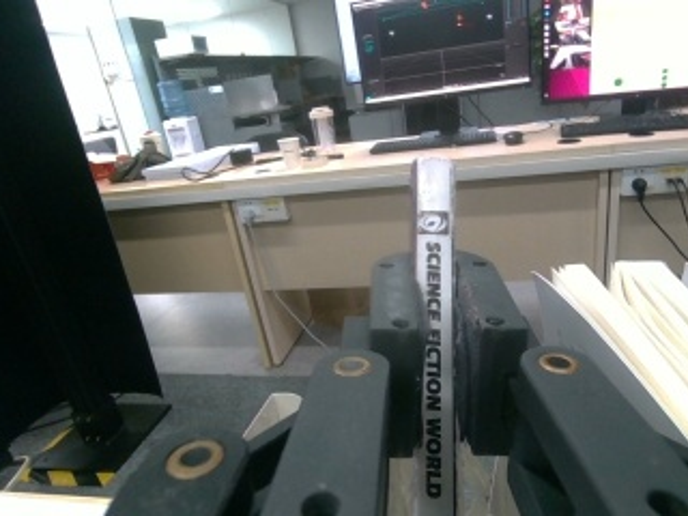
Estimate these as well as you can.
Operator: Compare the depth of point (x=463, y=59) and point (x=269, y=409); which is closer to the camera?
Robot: Point (x=269, y=409).
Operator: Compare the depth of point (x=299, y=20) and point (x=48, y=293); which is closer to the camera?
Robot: Point (x=48, y=293).
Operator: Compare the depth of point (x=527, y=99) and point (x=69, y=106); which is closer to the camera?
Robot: Point (x=69, y=106).
